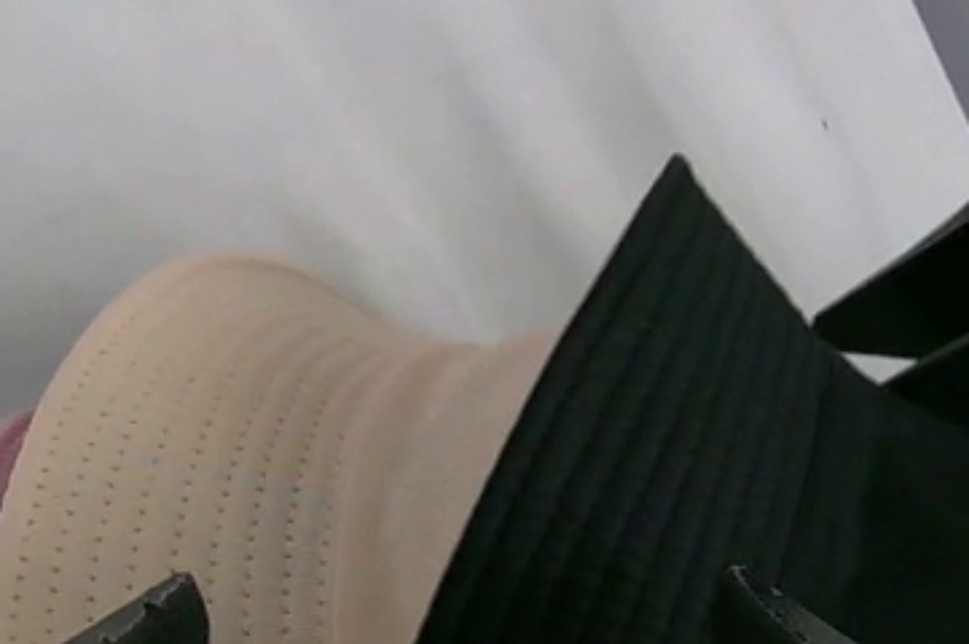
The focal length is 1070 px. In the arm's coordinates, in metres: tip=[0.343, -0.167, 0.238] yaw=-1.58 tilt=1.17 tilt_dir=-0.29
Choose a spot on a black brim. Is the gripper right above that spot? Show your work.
Black brim: pixel (677, 433)
Where the gripper would land: (68, 639)
Offset right in the picture ≈ 0.049 m
Offset up in the picture ≈ 0.028 m
Picture right, in the arm's axes = (cos(yaw), sin(yaw)) = (cos(-1.58), sin(-1.58)) = (-0.009, -1.000)
Picture up, in the arm's axes = (-sin(yaw), cos(yaw)) = (1.000, -0.009)
Move = offset right · picture right + offset up · picture up = 0.049 · (-0.009, -1.000) + 0.028 · (1.000, -0.009) = (0.028, -0.049) m
Goal = tip + move = (0.343, -0.167) + (0.028, -0.049) = (0.371, -0.216) m
Distance to move = √(0.028² + (-0.049)²) = 0.056 m
Lined up (within 0.02 m)? 0.056 ≥ 0.02, so no
